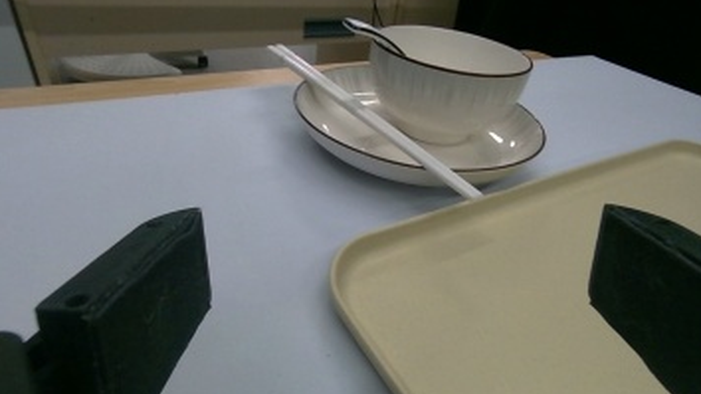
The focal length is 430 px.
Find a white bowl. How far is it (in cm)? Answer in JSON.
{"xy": [448, 86], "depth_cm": 26.2}
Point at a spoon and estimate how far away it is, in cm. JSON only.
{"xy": [359, 26], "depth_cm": 25.6}
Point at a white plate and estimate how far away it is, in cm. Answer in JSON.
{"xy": [498, 149], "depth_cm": 31.7}
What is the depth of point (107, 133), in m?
0.29
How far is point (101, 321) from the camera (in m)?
0.06
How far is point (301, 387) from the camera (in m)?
0.16
